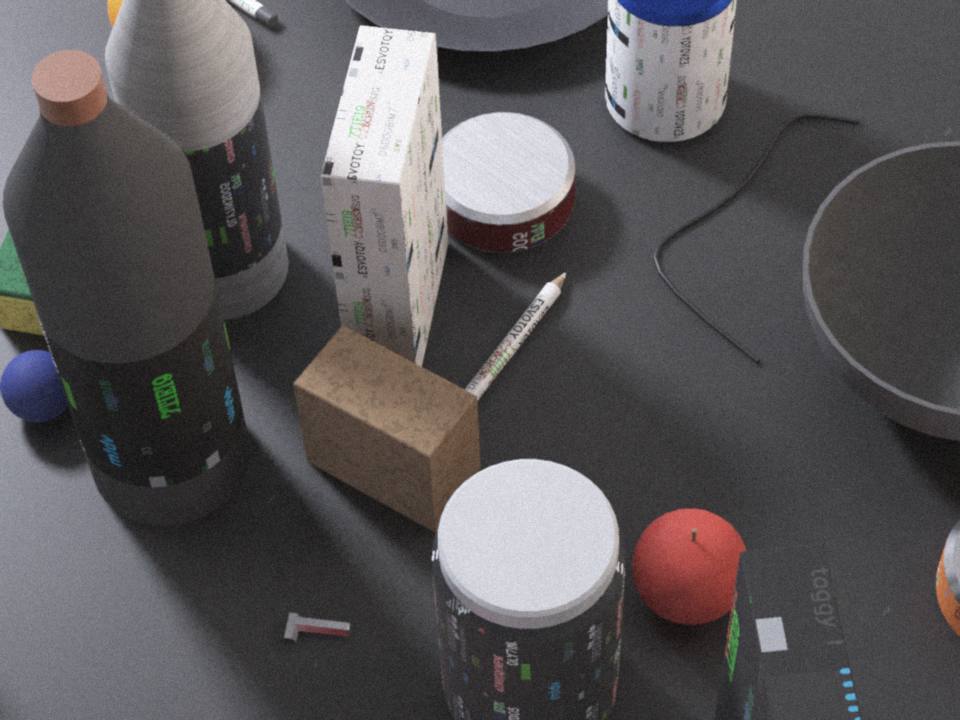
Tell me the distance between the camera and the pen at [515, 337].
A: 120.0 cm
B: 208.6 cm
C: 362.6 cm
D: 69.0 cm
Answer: A
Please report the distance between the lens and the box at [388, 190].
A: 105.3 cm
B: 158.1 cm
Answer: A
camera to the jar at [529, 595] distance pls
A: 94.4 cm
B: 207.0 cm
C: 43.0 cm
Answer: A
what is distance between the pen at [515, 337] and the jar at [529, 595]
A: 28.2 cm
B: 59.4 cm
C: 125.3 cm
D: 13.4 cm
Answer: A
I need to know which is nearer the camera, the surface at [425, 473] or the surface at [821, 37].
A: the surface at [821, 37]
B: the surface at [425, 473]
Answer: B
